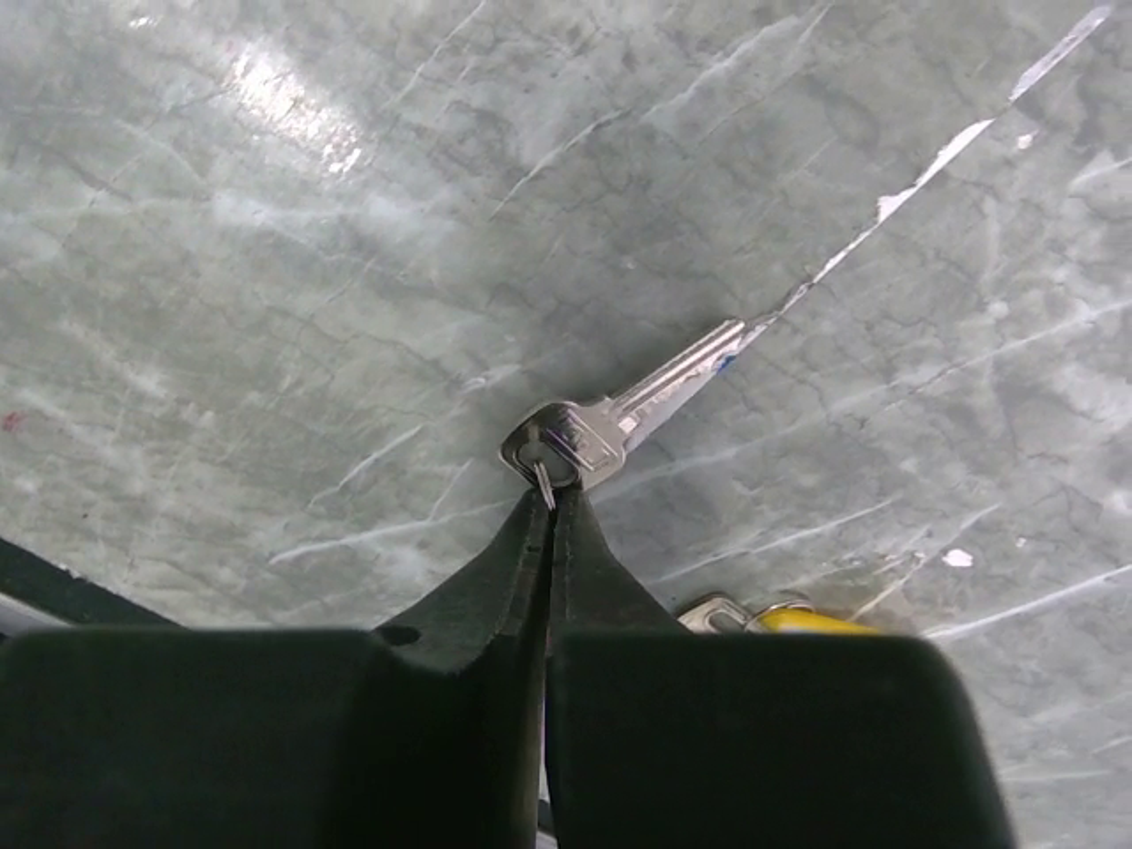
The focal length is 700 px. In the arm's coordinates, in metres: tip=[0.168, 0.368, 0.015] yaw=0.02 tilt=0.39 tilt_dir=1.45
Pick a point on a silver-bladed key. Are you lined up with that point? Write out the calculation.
Silver-bladed key: pixel (591, 437)
Where the gripper would land: (554, 501)
Offset right in the image ~ 0.008 m
Offset up in the image ~ 0.019 m
Image right, in the arm's axes = (cos(yaw), sin(yaw)) = (cos(0.02), sin(0.02)) = (1.000, 0.020)
Image up, in the arm's axes = (-sin(yaw), cos(yaw)) = (-0.020, 1.000)
Move = offset right * image right + offset up * image up = 0.008 * (1.000, 0.020) + 0.019 * (-0.020, 1.000) = (0.008, 0.019) m
New position = tip + move = (0.168, 0.368) + (0.008, 0.019) = (0.176, 0.387) m
Distance to move = sqrt(0.008**2 + 0.019**2) = 0.021 m
Lined up (within 0.02 m)? 0.021 >= 0.02, so no
